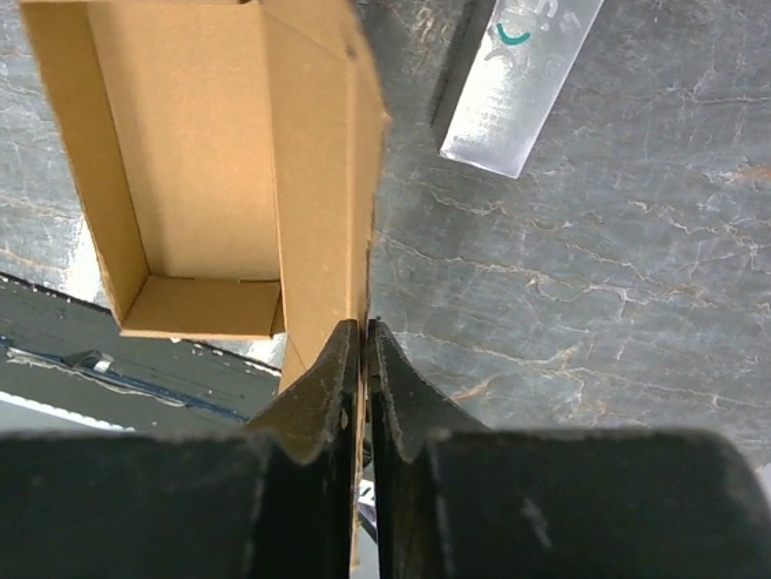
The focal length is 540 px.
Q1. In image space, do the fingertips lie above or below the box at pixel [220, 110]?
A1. below

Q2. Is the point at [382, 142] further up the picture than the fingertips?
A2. yes

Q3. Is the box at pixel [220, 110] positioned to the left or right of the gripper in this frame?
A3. left

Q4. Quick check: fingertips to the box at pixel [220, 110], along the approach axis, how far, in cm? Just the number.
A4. 15.8

